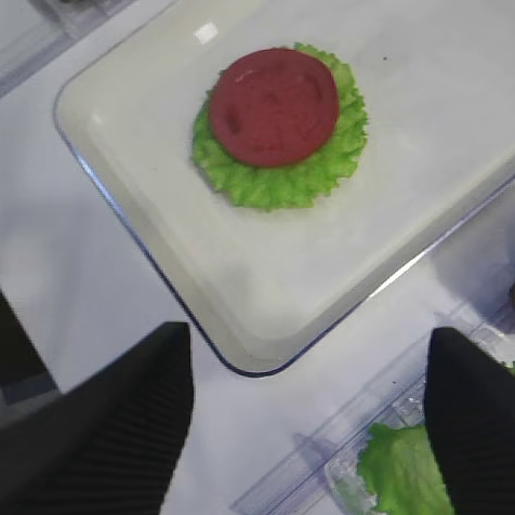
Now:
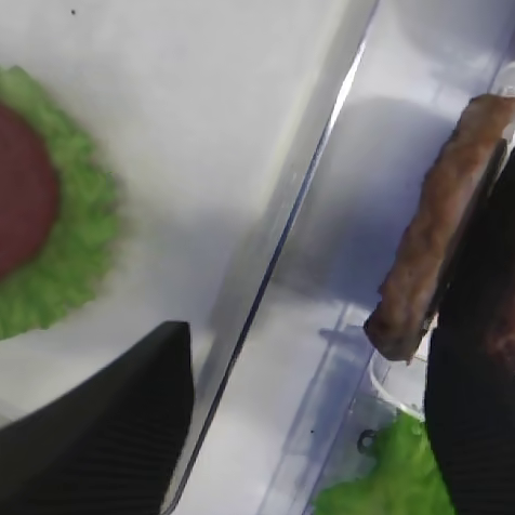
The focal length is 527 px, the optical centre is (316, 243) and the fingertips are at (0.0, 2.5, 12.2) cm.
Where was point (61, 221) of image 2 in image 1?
[319, 155]
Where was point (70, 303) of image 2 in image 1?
[295, 204]
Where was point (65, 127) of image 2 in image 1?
[356, 105]
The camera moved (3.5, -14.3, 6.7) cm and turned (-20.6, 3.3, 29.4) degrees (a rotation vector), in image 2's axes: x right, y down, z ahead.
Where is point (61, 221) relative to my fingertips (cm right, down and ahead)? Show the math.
Match in image 1: (319, 155)
Lens distortion: small
Without the rotation = (319, 155) rotated by (20.6, -3.3, -29.4) degrees = (186, -33)
Disparity in y = -33 - 221 = -254 px
Pixels from centre = -33 - 243 = -276 px
Depth = (focal length * move down - pixels from centre * move ahead) / disparity = (527 * (-14.3) - (-276) * 6.7) / (-254) = (-7536.1 - (-1849.2)) / (-254) = -5686.9 / (-254) = 22.4 cm
Right of the camera = (x - centre x) * depth / focal length = (61 - 316) * 22.4 / 527 = -10.8 cm
Down from the camera = (y - centre y) * depth / focal length = (221 - 243) * 22.4 / 527 = -0.9 cm
Offset = (right, down, depth) - fingertips = (-10.8, -0.9, 22.4) - (0.0, 2.5, 12.2) = (-10.8, -3.4, 10.2) cm
Between the fingers? no
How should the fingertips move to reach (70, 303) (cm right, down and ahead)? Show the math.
Match in image 1: (295, 204)
Lens distortion: small
Without the rotation = (295, 204) rotated by (20.6, -3.3, -29.4) degrees = (193, 33)
Disparity in y = 33 - 303 = -270 px
Pixels from centre = 33 - 243 = -210 px
Depth = (focal length * move down - pixels from centre * move ahead) / disparity = (527 * (-14.3) - (-210) * 6.7) / (-270) = (-7536.1 - (-1407)) / (-270) = -6129.1 / (-270) = 22.7 cm
Right of the camera = (x - centre x) * depth / focal length = (70 - 316) * 22.7 / 527 = -10.6 cm
Down from the camera = (y - centre y) * depth / focal length = (303 - 243) * 22.7 / 527 = 2.6 cm
Offset = (right, down, depth) - fingertips = (-10.6, 2.6, 22.7) - (0.0, 2.5, 12.2) = (-10.6, 0.1, 10.5) cm
Between the fingers? no
